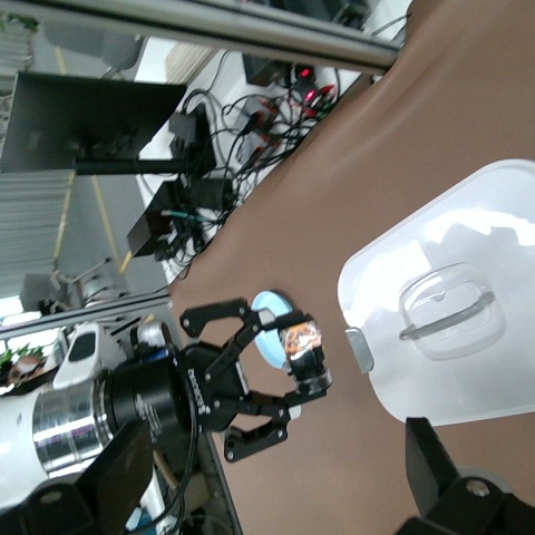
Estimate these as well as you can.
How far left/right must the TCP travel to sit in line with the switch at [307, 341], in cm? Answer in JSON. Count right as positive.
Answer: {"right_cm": 1.3}
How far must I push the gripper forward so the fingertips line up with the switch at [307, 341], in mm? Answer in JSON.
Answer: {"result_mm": 237}
